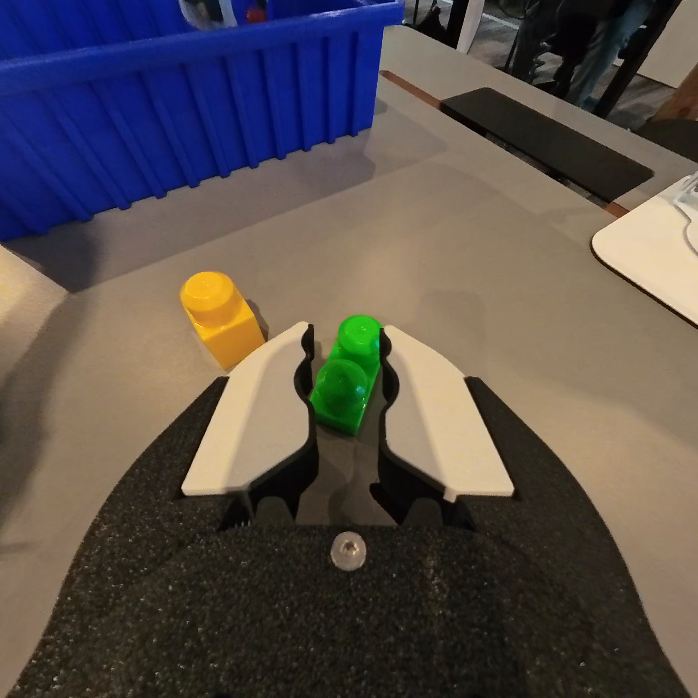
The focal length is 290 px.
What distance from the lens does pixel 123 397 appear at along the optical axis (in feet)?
0.592

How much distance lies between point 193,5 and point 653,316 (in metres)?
0.530

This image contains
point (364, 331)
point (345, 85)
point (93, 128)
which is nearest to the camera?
point (364, 331)

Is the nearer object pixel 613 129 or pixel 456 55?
pixel 613 129

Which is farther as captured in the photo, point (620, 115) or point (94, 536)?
point (620, 115)

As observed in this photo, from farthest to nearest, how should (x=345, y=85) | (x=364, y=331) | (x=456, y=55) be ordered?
(x=456, y=55), (x=345, y=85), (x=364, y=331)

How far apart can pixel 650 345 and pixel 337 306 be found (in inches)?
9.12

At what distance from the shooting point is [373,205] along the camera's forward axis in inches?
11.15

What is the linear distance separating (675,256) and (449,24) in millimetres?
2401

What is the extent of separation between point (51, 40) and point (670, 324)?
0.657 meters

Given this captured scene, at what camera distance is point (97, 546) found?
0.052 meters

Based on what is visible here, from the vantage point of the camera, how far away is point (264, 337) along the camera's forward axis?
0.677 feet

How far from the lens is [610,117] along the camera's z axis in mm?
2092

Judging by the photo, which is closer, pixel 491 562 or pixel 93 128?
pixel 491 562

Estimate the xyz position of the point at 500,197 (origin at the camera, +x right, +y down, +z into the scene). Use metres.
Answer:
(0.153, -0.153, 0.296)

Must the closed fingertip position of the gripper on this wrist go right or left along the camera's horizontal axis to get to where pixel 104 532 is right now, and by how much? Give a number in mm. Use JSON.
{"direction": "left", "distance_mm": 45}

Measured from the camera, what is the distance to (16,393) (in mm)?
179

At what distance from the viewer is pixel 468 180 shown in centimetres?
31.0

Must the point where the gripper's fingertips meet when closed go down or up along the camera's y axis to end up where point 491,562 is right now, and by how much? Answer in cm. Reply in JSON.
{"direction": "down", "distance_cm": 4.4}

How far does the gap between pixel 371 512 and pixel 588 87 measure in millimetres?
2371

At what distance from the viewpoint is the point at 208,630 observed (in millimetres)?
40

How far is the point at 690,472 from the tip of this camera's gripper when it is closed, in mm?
218

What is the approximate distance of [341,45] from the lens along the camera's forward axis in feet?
0.875

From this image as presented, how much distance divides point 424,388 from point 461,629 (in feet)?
0.182

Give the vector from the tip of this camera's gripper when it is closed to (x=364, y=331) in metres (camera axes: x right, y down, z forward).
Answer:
(0.010, 0.000, 0.022)

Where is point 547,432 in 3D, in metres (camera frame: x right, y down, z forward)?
(0.122, 0.051, 0.180)

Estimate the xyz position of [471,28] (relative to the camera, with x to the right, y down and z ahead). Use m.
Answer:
(0.760, -1.988, 1.819)
